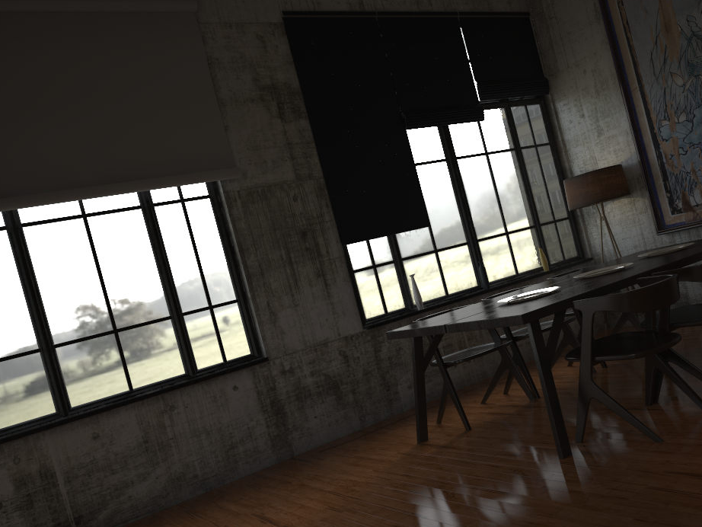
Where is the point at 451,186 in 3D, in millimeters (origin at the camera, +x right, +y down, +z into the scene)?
(1207, -928, 8156)

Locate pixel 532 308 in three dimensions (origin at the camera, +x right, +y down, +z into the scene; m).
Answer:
(1.24, 0.31, 4.59)

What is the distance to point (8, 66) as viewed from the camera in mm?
5688

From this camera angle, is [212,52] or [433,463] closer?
[433,463]

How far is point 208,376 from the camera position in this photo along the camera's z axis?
610cm

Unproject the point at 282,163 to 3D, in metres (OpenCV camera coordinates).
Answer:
(-0.69, -1.01, 6.91)

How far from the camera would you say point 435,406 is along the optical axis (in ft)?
23.1

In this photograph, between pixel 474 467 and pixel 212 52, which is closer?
pixel 474 467

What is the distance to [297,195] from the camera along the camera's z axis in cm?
693

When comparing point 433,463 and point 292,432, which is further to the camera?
point 292,432

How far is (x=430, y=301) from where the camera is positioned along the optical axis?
771 cm

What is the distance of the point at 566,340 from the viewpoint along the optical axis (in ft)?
22.4

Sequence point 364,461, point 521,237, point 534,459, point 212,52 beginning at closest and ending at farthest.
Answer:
point 534,459, point 364,461, point 212,52, point 521,237

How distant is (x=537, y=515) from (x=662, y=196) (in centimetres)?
567

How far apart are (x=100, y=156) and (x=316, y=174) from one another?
7.00 ft

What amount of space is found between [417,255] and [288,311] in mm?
1818

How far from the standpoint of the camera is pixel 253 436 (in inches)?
247

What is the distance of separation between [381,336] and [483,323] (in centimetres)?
256

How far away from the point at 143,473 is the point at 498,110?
6074 millimetres

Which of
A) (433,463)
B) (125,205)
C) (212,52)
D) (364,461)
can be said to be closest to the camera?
(433,463)

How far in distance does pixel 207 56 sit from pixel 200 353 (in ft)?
9.39

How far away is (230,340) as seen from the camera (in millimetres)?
6427

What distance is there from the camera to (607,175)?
26.4 feet
